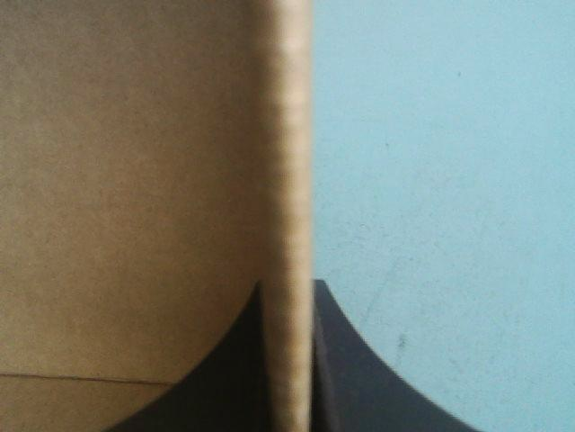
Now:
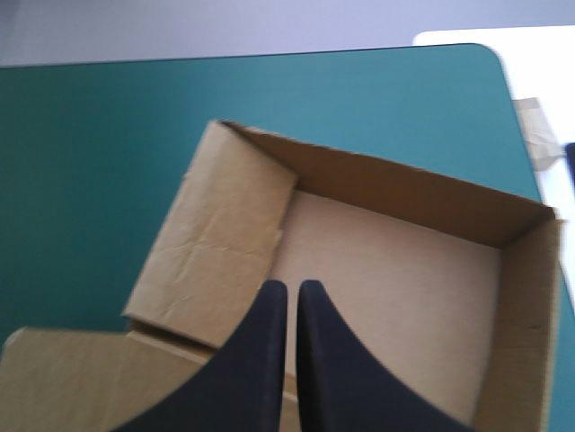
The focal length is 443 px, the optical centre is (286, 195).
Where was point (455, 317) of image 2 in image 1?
out of view
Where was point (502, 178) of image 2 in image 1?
out of view
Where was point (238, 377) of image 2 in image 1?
on the gripper
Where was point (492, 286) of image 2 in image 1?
out of view
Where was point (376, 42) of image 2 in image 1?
out of view
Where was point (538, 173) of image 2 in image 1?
out of view
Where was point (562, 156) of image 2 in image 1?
out of view
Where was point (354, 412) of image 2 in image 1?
on the gripper
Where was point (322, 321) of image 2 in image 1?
on the gripper
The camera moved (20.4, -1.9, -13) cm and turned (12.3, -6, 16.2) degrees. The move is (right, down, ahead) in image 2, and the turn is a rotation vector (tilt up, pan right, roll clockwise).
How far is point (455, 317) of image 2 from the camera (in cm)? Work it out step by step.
Same point in image 1: out of view, so can't triangulate
Estimated depth ≈ 41.2 cm
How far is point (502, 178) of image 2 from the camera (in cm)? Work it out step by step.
Same point in image 1: out of view, so can't triangulate
Estimated depth ≈ 46.6 cm
